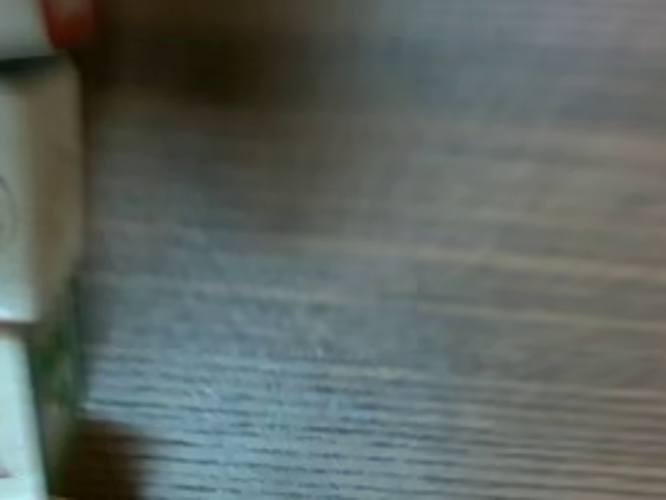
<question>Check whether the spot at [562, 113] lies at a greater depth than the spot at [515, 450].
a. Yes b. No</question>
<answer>b.</answer>
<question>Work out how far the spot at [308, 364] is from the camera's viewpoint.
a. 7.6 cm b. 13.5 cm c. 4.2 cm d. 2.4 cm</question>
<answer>b.</answer>
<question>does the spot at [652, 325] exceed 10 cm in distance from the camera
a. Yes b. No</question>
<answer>a.</answer>
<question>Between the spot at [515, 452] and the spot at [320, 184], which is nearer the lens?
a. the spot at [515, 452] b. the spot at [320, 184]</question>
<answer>b.</answer>
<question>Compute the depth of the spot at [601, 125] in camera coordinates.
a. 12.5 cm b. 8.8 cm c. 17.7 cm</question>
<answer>a.</answer>
